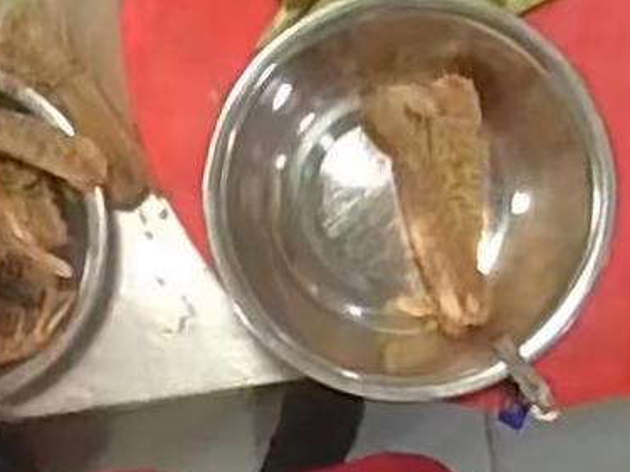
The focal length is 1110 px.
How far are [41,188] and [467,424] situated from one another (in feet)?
3.321

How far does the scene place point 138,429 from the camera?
155.5 centimetres

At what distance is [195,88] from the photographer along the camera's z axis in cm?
64.7

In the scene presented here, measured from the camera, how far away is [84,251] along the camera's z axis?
67.9cm

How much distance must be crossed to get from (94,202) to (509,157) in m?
0.250

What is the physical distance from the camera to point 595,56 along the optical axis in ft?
2.159

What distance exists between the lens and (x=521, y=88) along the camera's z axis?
66.5 cm

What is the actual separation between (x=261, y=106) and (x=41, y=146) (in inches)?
6.07

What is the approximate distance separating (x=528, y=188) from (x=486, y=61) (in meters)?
0.083

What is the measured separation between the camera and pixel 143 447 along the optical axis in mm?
1549

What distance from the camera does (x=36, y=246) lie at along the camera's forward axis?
64.5 cm

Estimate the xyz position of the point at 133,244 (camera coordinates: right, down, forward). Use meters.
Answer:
(-0.122, 0.006, 0.741)

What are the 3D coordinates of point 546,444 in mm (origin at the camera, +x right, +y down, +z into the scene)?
(314, 285, 1545)

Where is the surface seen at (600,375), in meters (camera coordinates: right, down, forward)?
(0.162, 0.080, 0.654)

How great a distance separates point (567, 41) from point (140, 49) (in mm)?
247

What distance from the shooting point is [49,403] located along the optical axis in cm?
73.6

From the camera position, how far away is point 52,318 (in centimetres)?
66.6

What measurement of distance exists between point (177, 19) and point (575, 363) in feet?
1.006
